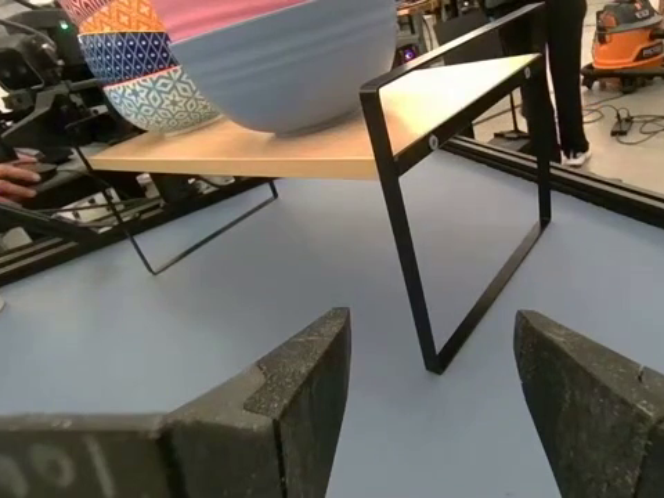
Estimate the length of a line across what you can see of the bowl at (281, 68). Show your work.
Physical size ~ 12.4 cm
Edge pixels: (208, 96), (394, 39)
Size in pixels = sqrt((394 - 208)**2 + (96 - 39)**2) = 195 px
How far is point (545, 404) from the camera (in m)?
0.089
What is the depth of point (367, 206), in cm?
56.7
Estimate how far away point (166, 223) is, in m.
0.711
